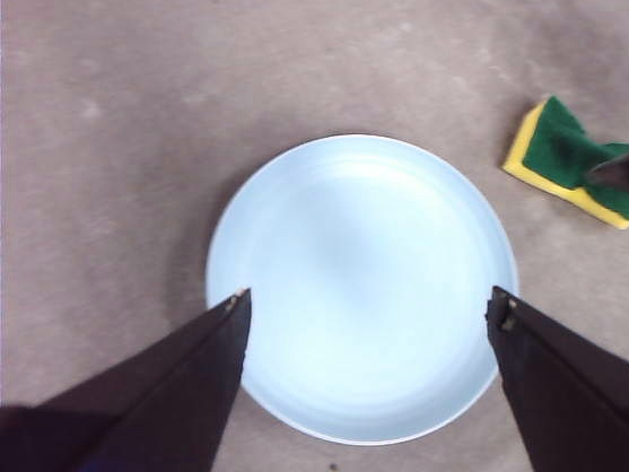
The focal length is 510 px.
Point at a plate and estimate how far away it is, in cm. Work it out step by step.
Position in the image: (361, 286)
Endpoints: (321, 439), (395, 140)
Span in the image = √((395 - 321)² + (439 - 140)²) = 308 px
Physical span ≈ 20.4 cm
Distance from the camera = focal length × physical span / span in the image = 510 × 20.4 / 308 = 33.8 cm
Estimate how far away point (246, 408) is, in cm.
32.0
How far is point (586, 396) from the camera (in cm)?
8.5
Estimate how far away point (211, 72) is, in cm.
40.0
